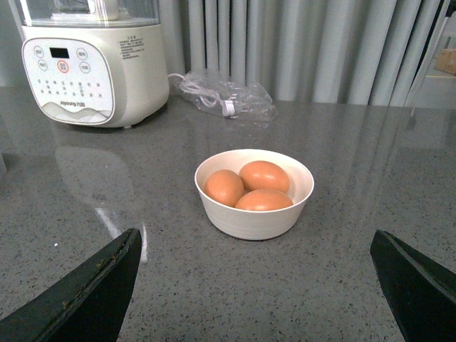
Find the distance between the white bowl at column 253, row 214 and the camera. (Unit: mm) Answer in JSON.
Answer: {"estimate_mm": 240}
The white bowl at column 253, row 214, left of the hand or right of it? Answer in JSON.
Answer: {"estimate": "right"}
